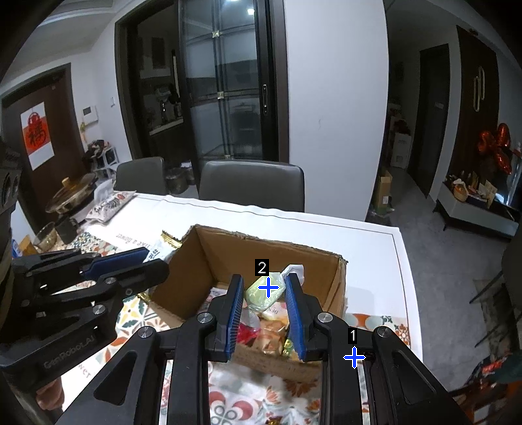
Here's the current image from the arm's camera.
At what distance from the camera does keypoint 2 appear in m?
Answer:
about 0.116 m
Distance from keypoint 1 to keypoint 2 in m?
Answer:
about 0.070 m
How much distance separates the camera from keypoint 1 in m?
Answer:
about 0.052 m
